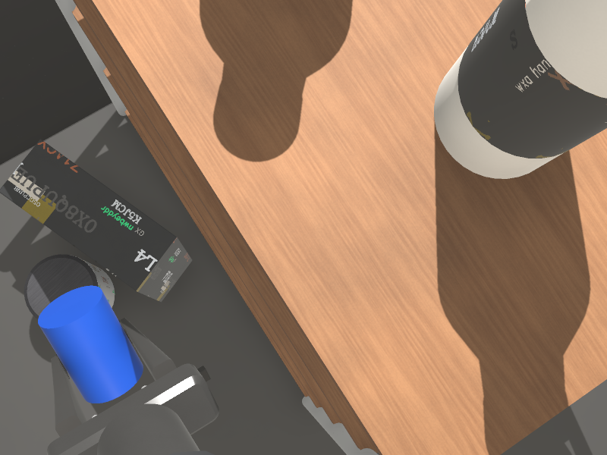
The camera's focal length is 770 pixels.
range to the cylinder located at (x=91, y=344): 21.9 inches.
range to the box located at (x=97, y=221): 27.3 inches.
range to the surface at (x=564, y=8): 8.3 inches.
